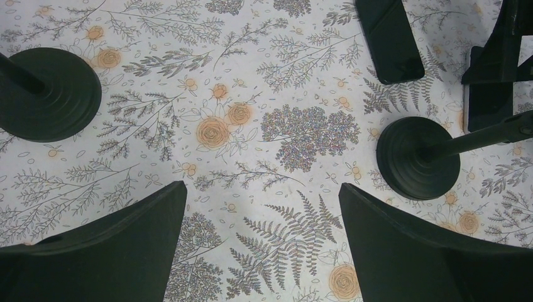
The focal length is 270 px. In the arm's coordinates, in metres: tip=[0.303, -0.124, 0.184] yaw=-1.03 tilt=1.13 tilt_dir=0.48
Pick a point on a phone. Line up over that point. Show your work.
Phone: at (387, 33)
Going straight down, the gripper lands at: (245, 207)
Error right in the picture ≈ 0.201 m
Error up in the picture ≈ 0.251 m
Picture right, in the arm's axes = (cos(yaw), sin(yaw)) = (cos(-1.03), sin(-1.03)) = (0.515, -0.857)
Picture up, in the arm's axes = (-sin(yaw), cos(yaw)) = (0.857, 0.515)
Move = error right × picture right + error up × picture up = 0.201 × (0.515, -0.857) + 0.251 × (0.857, 0.515) = (0.319, -0.043) m
Target = tip + move = (0.303, -0.124) + (0.319, -0.043) = (0.622, -0.167) m
Length of the move = √(0.319² + (-0.043)²) = 0.322 m
Lined up already (within 0.02 m)? 0.322 ≥ 0.02, so no
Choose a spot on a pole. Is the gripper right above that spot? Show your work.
Pole: at (21, 77)
Going straight down, the gripper lands at: (245, 207)
Error right in the picture ≈ -0.231 m
Error up in the picture ≈ 0.121 m
Picture right, in the arm's axes = (cos(yaw), sin(yaw)) = (cos(-1.03), sin(-1.03)) = (0.515, -0.857)
Picture up, in the arm's axes = (-sin(yaw), cos(yaw)) = (0.857, 0.515)
Move = error right × picture right + error up × picture up = -0.231 × (0.515, -0.857) + 0.121 × (0.857, 0.515) = (-0.015, 0.260) m
Target = tip + move = (0.303, -0.124) + (-0.015, 0.260) = (0.288, 0.136) m
Length of the move = √((-0.015)² + 0.260²) = 0.260 m
Lined up (within 0.02 m)? 0.260 ≥ 0.02, so no
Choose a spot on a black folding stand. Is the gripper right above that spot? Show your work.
Black folding stand: at (493, 72)
Going straight down, the gripper lands at: (245, 207)
Error right in the picture ≈ 0.308 m
Error up in the picture ≈ 0.167 m
Picture right, in the arm's axes = (cos(yaw), sin(yaw)) = (cos(-1.03), sin(-1.03)) = (0.515, -0.857)
Picture up, in the arm's axes = (-sin(yaw), cos(yaw)) = (0.857, 0.515)
Move = error right × picture right + error up × picture up = 0.308 × (0.515, -0.857) + 0.167 × (0.857, 0.515) = (0.302, -0.178) m
Target = tip + move = (0.303, -0.124) + (0.302, -0.178) = (0.605, -0.302) m
Length of the move = √(0.302² + (-0.178)²) = 0.351 m
Lined up (within 0.02 m)? 0.351 ≥ 0.02, so no
